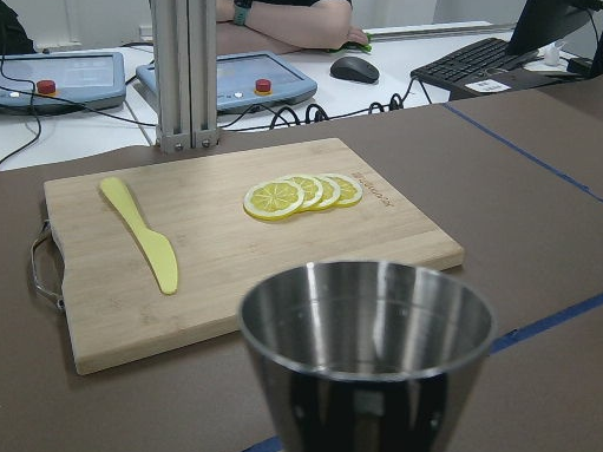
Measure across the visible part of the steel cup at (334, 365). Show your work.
True size ≈ 5.5 cm
Edge pixels: (253, 365), (479, 365)
Apparent size = 479 - 253 = 226 px
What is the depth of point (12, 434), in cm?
32.5
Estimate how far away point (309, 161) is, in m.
0.612
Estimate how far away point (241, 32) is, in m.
1.241
